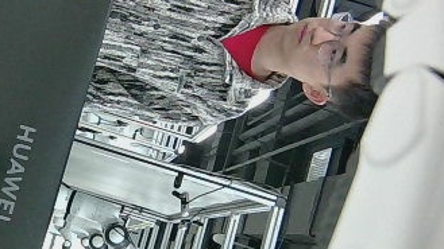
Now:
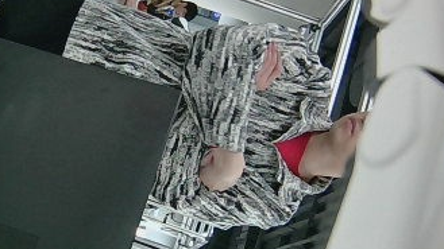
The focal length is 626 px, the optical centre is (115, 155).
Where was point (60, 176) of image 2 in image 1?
[4, 46]
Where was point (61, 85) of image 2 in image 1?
out of view
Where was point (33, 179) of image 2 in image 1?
out of view
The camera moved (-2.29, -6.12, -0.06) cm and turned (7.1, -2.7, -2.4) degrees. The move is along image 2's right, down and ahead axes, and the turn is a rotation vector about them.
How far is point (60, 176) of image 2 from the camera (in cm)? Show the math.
In image 1: (4, 46)
Lens distortion: small
Without the rotation = (4, 46) rotated by (-7.1, 2.7, 2.4) degrees = (39, 121)
Disparity in y = 121 - 176 = -55 px
Pixels from centre = 121 - 155 = -34 px
Depth = (focal length × move down - pixels from centre × move ahead) / disparity = (626 × (-6.12) - (-34) × (-0.06)) / (-55) = (-3831.12 - 2.04) / (-55) = -3833.16 / (-55) = 69.7 cm
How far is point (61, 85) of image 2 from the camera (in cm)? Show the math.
In image 1: out of view, so can't triangulate
Depth by eye ≈ 71.5 cm
